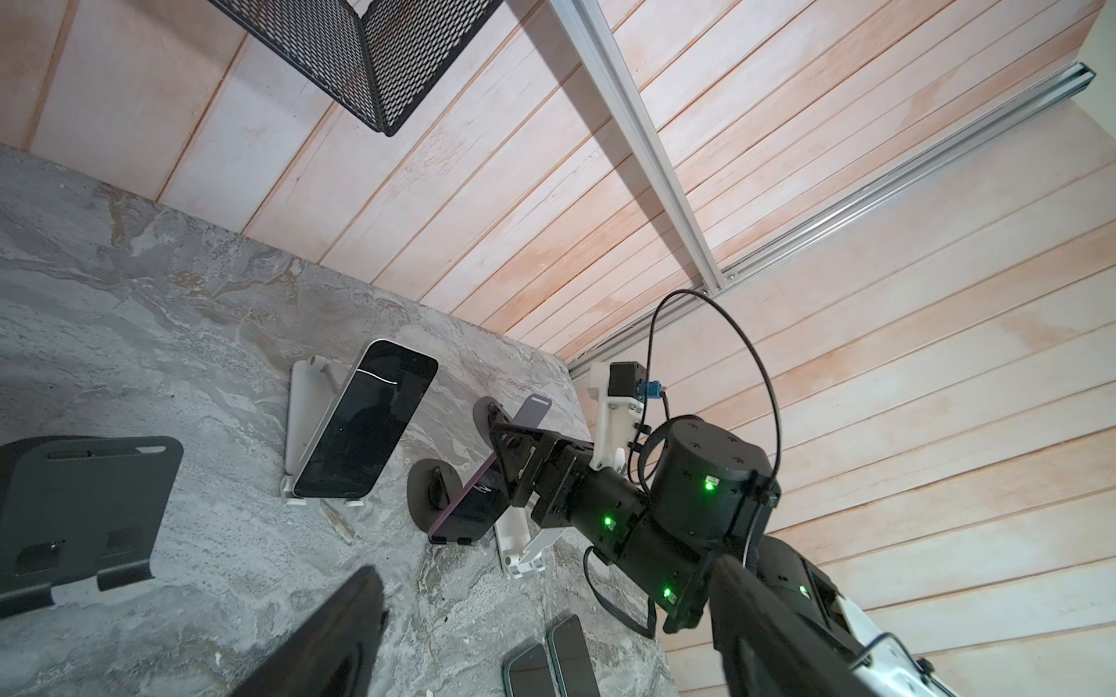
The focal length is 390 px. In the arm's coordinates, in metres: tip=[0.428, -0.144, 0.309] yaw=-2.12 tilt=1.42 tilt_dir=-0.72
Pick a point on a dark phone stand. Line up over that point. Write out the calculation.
Dark phone stand: pixel (83, 489)
Going straight down, the gripper lands: below the picture
Error right in the picture: about -0.093 m
Error up in the picture: about 0.074 m
Picture right, in the arm's axes = (cos(yaw), sin(yaw)) = (cos(-2.12), sin(-2.12)) = (-0.522, -0.853)
Picture up, in the arm's axes = (-sin(yaw), cos(yaw)) = (0.853, -0.522)
Move = error right * picture right + error up * picture up = -0.093 * (-0.522, -0.853) + 0.074 * (0.853, -0.522) = (0.112, 0.041) m
New position = tip + move = (0.428, -0.144) + (0.112, 0.041) = (0.540, -0.103) m
Length of the move = sqrt(0.112^2 + 0.041^2) = 0.119 m
Lined up before the move (within 0.02 m)? 0.119 >= 0.02, so no
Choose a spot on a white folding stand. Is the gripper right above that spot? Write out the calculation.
White folding stand: pixel (315, 376)
Going straight down, the gripper lands: below the picture
Error right in the picture: about -0.023 m
Error up in the picture: about 0.254 m
Picture right, in the arm's axes = (cos(yaw), sin(yaw)) = (cos(-2.12), sin(-2.12)) = (-0.522, -0.853)
Picture up, in the arm's axes = (-sin(yaw), cos(yaw)) = (0.853, -0.522)
Move = error right * picture right + error up * picture up = -0.023 * (-0.522, -0.853) + 0.254 * (0.853, -0.522) = (0.229, -0.113) m
New position = tip + move = (0.428, -0.144) + (0.229, -0.113) = (0.657, -0.257) m
Length of the move = sqrt(0.229^2 + (-0.113)^2) = 0.255 m
Lined up (within 0.02 m)? 0.255 >= 0.02, so no
